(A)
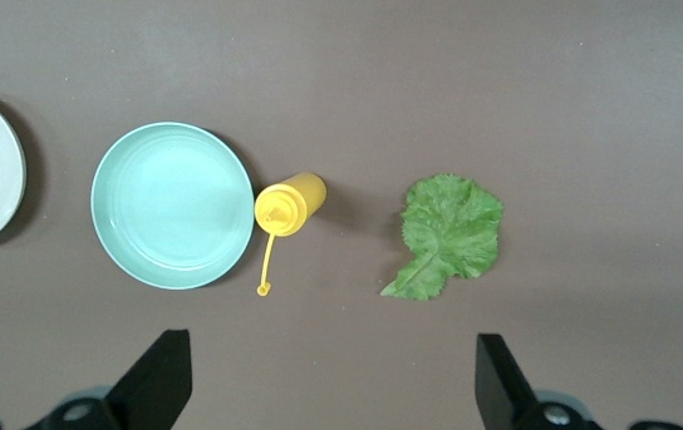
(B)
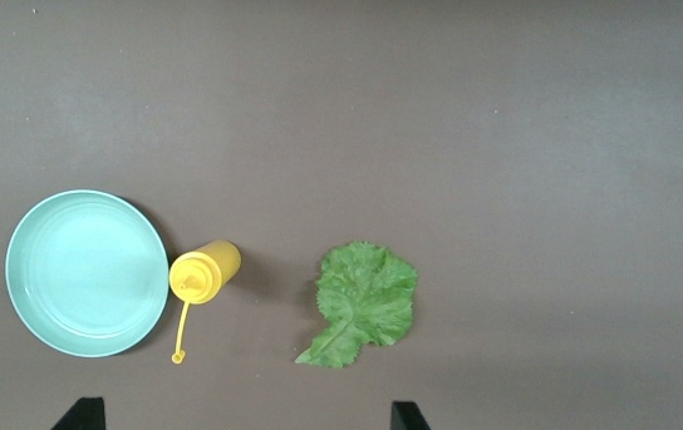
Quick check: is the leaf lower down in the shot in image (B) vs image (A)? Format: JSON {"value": "yes"}
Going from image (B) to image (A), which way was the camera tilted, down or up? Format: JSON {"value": "down"}
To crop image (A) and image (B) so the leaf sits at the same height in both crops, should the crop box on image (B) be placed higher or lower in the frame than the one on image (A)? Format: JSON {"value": "lower"}
